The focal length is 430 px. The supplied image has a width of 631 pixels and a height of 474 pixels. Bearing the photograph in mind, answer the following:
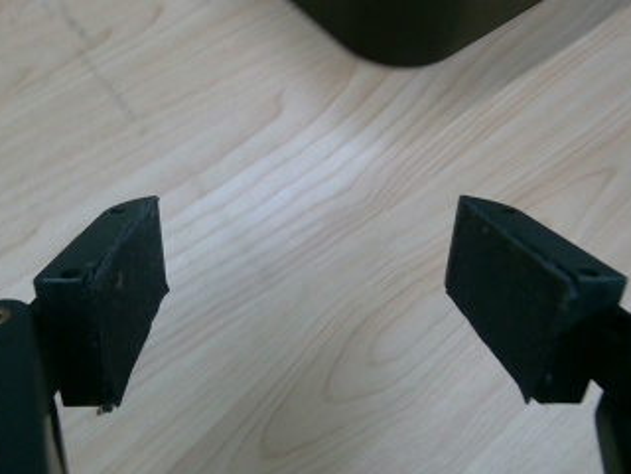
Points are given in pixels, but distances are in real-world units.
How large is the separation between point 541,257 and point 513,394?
103mm

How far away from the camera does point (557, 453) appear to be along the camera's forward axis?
0.156 meters

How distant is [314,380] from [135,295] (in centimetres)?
9.0

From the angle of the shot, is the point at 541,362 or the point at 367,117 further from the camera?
the point at 367,117

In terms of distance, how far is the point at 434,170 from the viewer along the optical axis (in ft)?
0.673

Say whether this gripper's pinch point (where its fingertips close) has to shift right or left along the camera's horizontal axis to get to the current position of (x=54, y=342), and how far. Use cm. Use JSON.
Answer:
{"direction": "left", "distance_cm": 4.5}

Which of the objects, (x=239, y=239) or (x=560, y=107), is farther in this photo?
(x=560, y=107)

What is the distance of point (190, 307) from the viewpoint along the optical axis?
6.46 inches

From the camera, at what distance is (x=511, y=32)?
255 mm

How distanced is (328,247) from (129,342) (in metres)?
0.110

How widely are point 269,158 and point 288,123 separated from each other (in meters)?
0.024

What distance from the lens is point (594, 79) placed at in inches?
9.55

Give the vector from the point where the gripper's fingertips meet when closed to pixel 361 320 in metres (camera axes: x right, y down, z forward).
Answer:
(0.018, 0.026, 0.056)

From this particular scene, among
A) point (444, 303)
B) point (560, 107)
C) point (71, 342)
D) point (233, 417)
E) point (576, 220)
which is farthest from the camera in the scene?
point (560, 107)

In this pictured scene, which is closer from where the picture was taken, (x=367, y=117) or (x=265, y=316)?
(x=265, y=316)

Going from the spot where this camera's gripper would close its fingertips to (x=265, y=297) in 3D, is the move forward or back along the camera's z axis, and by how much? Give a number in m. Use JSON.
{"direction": "forward", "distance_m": 0.056}

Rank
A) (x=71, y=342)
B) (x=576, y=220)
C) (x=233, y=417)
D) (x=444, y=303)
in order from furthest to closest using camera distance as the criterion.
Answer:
(x=576, y=220), (x=444, y=303), (x=233, y=417), (x=71, y=342)

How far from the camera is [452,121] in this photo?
22.0 centimetres

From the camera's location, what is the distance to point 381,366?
0.162 metres

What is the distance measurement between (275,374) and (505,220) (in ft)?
0.325

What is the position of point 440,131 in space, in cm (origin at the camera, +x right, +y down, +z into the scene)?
(6.1, -5.2, 21.6)

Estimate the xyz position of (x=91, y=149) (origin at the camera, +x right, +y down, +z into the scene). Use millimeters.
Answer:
(-106, -42, 193)

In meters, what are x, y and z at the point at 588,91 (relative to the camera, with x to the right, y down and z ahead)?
(0.143, -0.077, 0.238)

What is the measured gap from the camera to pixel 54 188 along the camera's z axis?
0.596 feet

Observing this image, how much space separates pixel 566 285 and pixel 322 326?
103 millimetres

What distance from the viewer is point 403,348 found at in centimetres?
16.6

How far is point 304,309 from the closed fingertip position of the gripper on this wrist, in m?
0.060
